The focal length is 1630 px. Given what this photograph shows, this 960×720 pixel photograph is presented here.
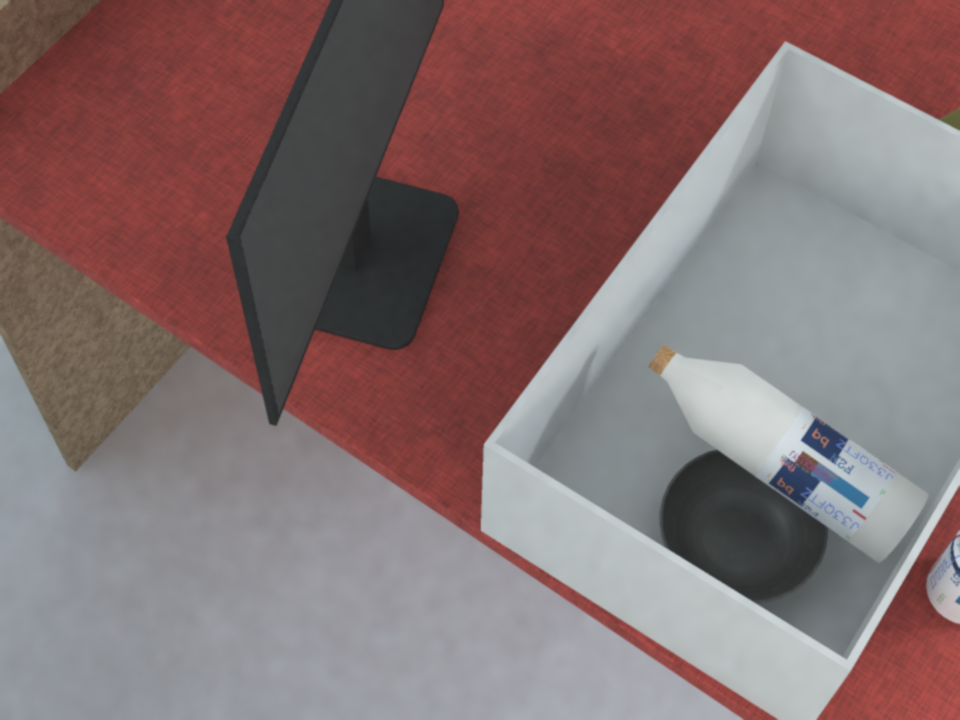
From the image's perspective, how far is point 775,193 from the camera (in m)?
1.977

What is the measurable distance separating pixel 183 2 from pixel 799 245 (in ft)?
2.784

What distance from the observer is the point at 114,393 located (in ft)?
9.009

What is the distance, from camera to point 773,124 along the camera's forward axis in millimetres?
1923

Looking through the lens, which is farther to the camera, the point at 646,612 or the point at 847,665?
the point at 646,612

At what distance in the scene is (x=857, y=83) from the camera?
1.786 metres

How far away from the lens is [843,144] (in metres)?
1.876

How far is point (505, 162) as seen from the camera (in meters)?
1.997

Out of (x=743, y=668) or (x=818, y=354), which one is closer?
(x=743, y=668)

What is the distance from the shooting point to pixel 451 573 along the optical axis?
2.704 metres

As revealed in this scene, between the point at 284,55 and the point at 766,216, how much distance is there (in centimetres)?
64.1

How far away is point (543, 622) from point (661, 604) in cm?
106.5

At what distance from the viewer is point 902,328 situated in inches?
74.42

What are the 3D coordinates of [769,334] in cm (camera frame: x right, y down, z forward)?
(33.5, -3.0, 188.4)

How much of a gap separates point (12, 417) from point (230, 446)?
0.386 meters

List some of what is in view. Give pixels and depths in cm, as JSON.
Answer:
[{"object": "bowl", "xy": [740, 529], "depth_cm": 176.5}, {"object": "bottle", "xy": [793, 451], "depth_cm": 166.1}]

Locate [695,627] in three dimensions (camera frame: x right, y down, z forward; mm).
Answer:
(214, 265, 1614)

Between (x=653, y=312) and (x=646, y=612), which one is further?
(x=653, y=312)
